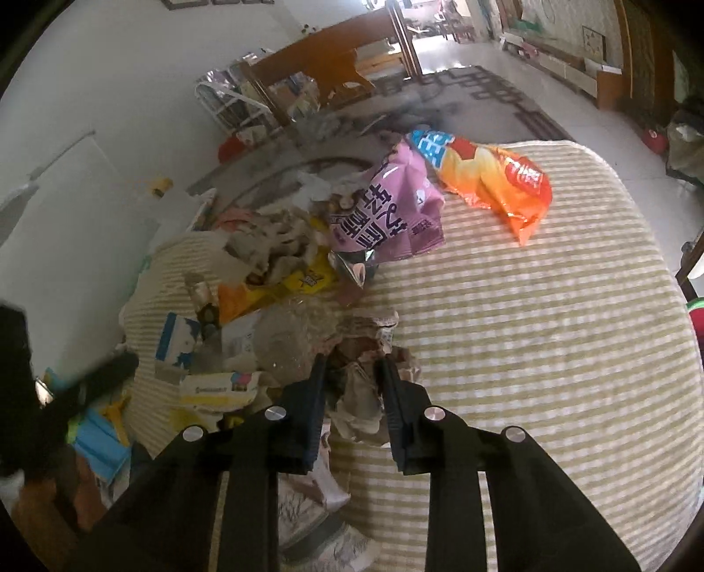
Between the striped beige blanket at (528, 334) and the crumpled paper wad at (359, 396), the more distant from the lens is the striped beige blanket.
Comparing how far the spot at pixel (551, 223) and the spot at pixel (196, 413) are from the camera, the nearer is the spot at pixel (196, 413).
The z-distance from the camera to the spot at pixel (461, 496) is 46 millimetres.
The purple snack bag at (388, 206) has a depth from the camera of 175 millimetres.
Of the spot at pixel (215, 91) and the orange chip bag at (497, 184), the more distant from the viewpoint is the spot at pixel (215, 91).
